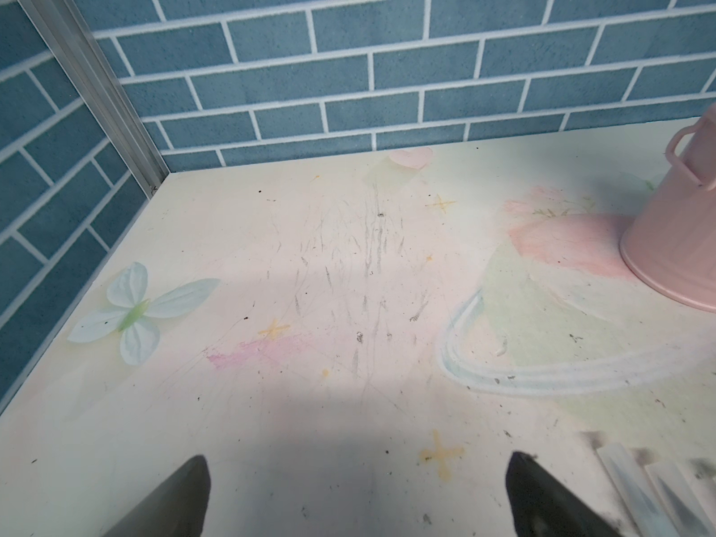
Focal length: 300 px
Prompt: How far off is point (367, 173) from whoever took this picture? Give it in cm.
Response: 34.8cm

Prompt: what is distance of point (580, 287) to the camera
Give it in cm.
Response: 21.5cm

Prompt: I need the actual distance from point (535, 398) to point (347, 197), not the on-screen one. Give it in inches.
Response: 9.3in

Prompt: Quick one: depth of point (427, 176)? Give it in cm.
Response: 33.0cm

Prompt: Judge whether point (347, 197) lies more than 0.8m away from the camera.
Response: no

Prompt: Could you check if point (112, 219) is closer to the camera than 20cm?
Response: no

